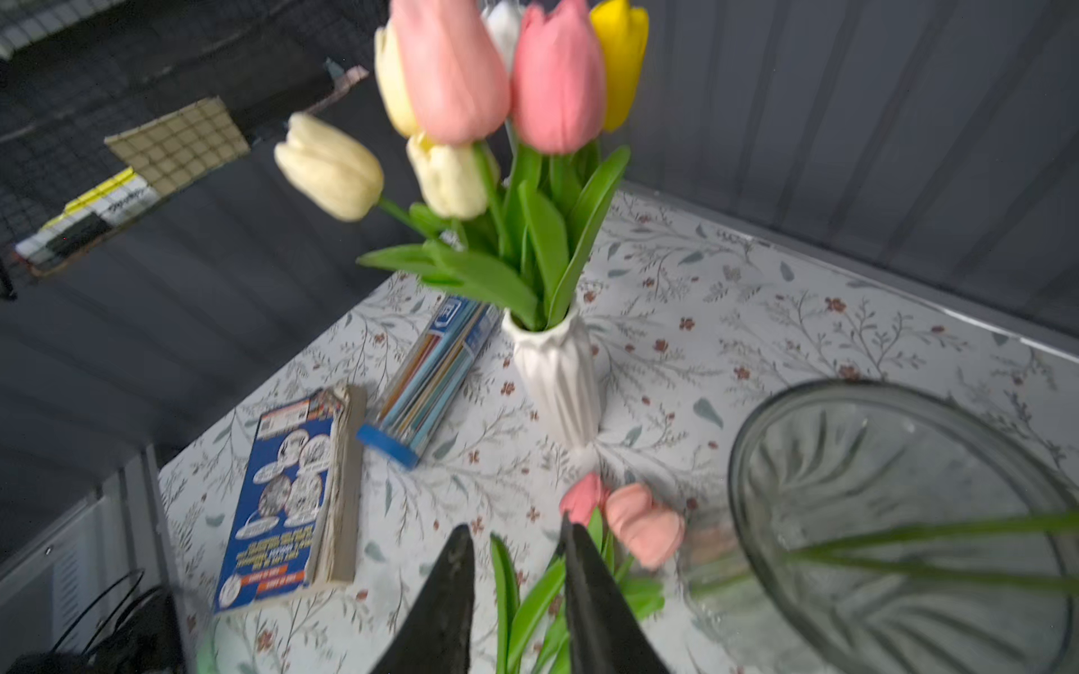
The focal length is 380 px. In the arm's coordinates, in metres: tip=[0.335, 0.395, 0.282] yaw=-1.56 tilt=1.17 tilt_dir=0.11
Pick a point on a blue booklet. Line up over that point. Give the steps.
Blue booklet: at (286, 496)
Spot straight below the gripper: (599, 628)
Offset right in the picture ≈ -0.302 m
Offset up in the picture ≈ 0.101 m
Picture right, in the arm's axes = (cos(yaw), sin(yaw)) = (cos(-1.56), sin(-1.56)) = (0.011, -1.000)
Picture up, in the arm's axes = (-sin(yaw), cos(yaw)) = (1.000, 0.011)
Move = offset right × picture right + offset up × picture up = -0.302 × (0.011, -1.000) + 0.101 × (1.000, 0.011) = (0.098, 0.303) m
New position = tip + move = (0.335, 0.395) + (0.098, 0.303) = (0.433, 0.698) m
Distance to move = √(0.098² + 0.303²) = 0.318 m
Lined up already (within 0.02 m)? 0.318 ≥ 0.02, so no
